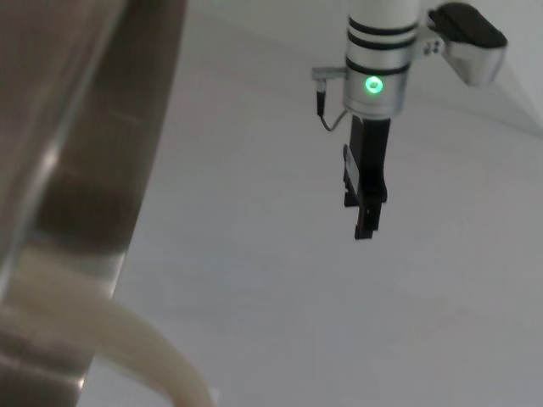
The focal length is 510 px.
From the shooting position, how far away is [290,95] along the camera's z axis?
0.724m

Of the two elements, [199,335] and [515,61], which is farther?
[515,61]

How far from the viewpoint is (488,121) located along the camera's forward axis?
825 millimetres

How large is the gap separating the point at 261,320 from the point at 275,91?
32.6 centimetres

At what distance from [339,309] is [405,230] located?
0.506ft

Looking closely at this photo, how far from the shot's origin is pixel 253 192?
0.633 meters

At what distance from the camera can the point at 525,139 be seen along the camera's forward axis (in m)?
0.831

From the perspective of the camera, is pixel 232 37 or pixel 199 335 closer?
pixel 199 335

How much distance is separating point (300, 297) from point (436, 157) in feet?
1.047

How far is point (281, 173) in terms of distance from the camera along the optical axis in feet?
2.165

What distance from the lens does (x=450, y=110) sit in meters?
0.811

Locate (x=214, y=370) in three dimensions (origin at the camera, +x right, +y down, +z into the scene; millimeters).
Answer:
(-64, 169, 524)

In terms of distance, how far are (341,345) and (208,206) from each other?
0.220 metres

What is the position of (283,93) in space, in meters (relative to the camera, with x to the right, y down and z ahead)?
(0.009, -0.156, 0.721)

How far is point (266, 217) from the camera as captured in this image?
622mm

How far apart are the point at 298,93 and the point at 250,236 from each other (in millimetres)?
240

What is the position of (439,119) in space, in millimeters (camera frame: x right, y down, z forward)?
(249, -130, 794)

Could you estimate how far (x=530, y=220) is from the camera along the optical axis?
0.752 m

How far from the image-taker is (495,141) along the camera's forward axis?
808 millimetres

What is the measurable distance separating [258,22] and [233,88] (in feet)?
0.390
